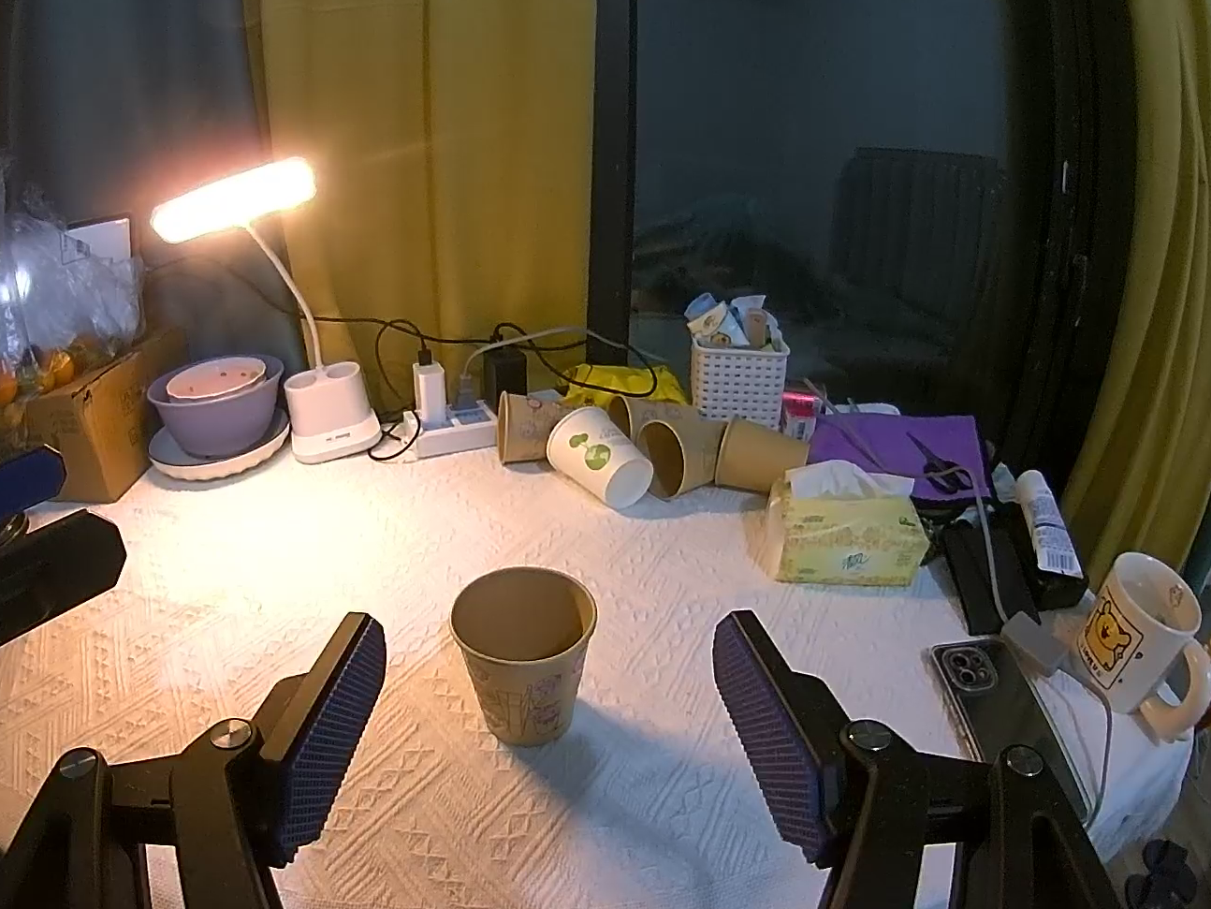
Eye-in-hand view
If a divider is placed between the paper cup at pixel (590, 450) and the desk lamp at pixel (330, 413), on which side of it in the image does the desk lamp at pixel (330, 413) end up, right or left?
Left

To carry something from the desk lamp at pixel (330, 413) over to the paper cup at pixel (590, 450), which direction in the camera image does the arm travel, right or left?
Right

